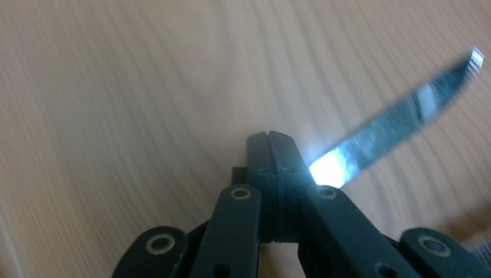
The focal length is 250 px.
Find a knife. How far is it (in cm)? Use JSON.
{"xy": [400, 124], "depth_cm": 11.2}
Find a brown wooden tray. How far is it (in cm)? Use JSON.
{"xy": [116, 87], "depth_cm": 11.8}
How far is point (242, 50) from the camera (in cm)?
11.8
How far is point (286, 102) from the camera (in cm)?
11.5
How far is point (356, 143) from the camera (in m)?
0.112
